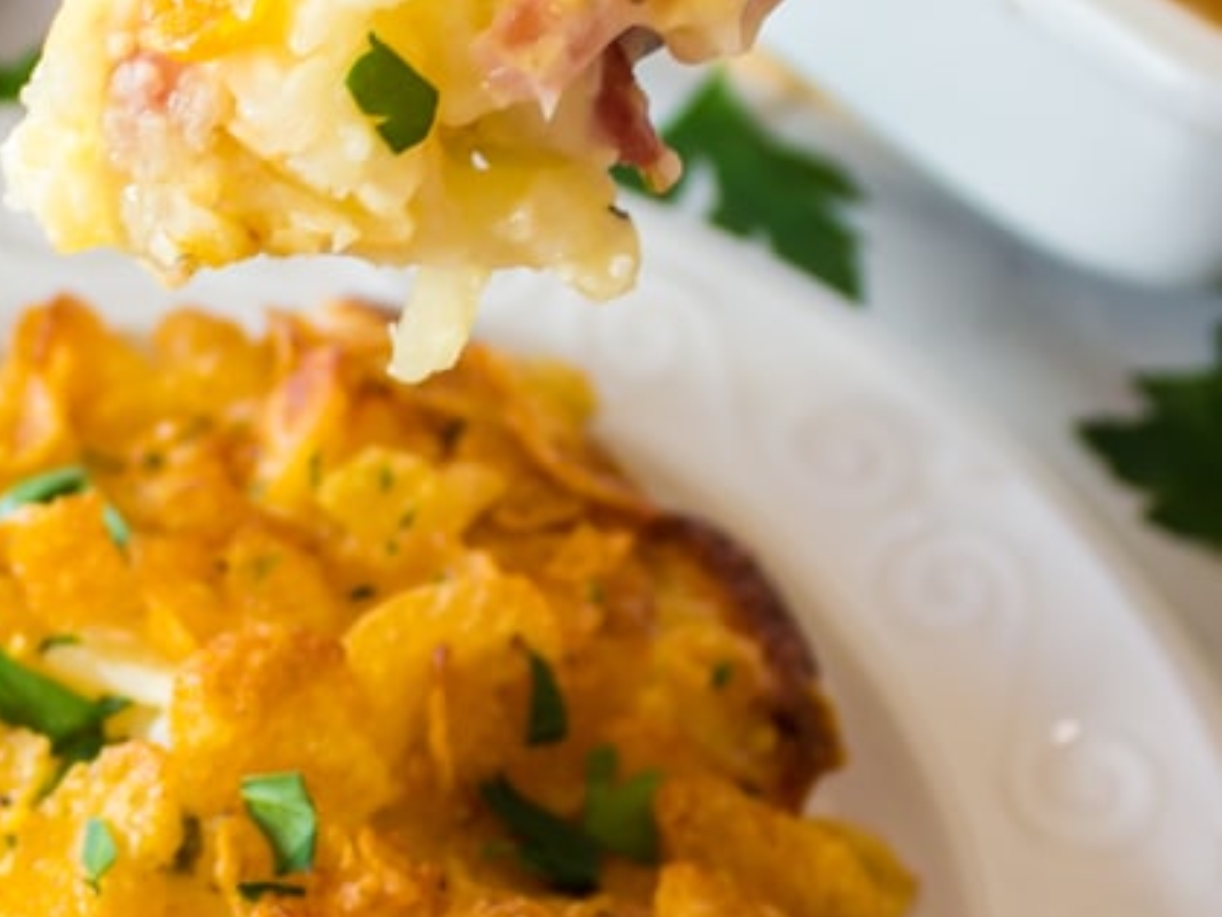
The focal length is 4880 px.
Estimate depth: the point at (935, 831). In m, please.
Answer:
0.385 metres
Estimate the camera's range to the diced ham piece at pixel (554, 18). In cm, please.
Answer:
32.5 centimetres
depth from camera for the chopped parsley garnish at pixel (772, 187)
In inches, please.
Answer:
18.3 inches
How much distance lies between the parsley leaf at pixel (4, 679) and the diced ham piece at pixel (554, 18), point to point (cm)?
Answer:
7.1 centimetres
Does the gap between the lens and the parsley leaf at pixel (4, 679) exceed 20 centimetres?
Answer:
yes
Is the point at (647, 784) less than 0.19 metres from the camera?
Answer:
no
